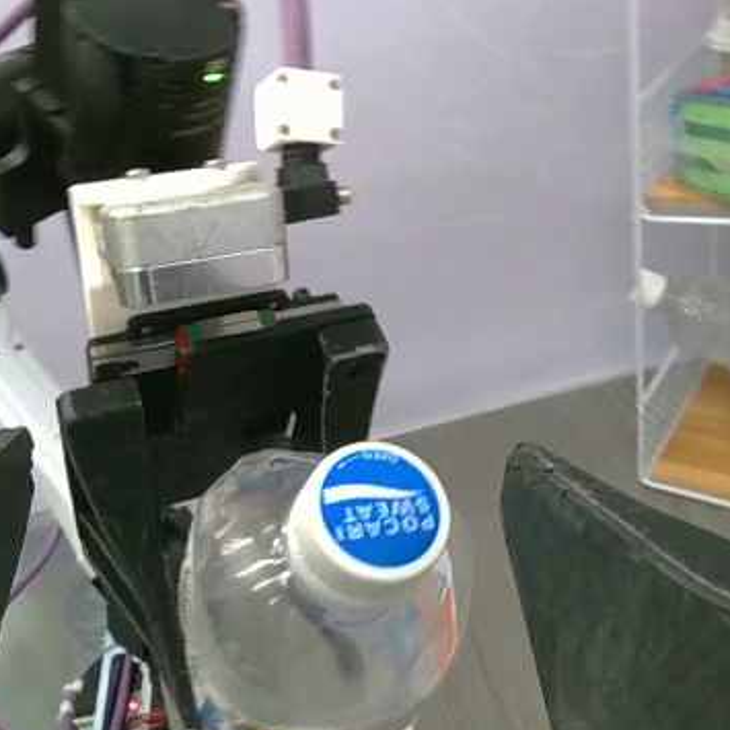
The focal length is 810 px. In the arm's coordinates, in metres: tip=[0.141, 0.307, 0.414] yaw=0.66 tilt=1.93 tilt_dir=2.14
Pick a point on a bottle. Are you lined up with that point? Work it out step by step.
Bottle: at (325, 578)
Where the gripper would land if lowered straight down: (300, 584)
Offset right in the picture ≈ 0.006 m
Offset up in the picture ≈ -0.007 m
Picture right, in the arm's axes = (cos(yaw), sin(yaw)) = (cos(0.66), sin(0.66)) = (0.790, 0.613)
Picture up, in the arm's axes = (-sin(yaw), cos(yaw)) = (-0.613, 0.790)
Move = offset right · picture right + offset up · picture up = 0.006 · (0.790, 0.613) + (-0.007) · (-0.613, 0.790) = (0.009, -0.002) m
New position = tip + move = (0.141, 0.307) + (0.009, -0.002) = (0.150, 0.305) m
Length of the move = √(0.009² + (-0.002)²) = 0.009 m
Lined up (within 0.02 m)? 0.009 < 0.02, so yes
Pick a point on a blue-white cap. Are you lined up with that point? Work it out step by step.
Blue-white cap: at (371, 513)
Where the gripper would land if lowered straight down: (300, 584)
Offset right in the picture ≈ 0.018 m
Offset up in the picture ≈ -0.003 m
Picture right, in the arm's axes = (cos(yaw), sin(yaw)) = (cos(0.66), sin(0.66)) = (0.790, 0.613)
Picture up, in the arm's axes = (-sin(yaw), cos(yaw)) = (-0.613, 0.790)
Move = offset right · picture right + offset up · picture up = 0.018 · (0.790, 0.613) + (-0.003) · (-0.613, 0.790) = (0.016, 0.009) m
New position = tip + move = (0.141, 0.307) + (0.016, 0.009) = (0.157, 0.316) m
Length of the move = √(0.016² + 0.009²) = 0.018 m
Lined up (within 0.02 m)? 0.018 < 0.02, so yes
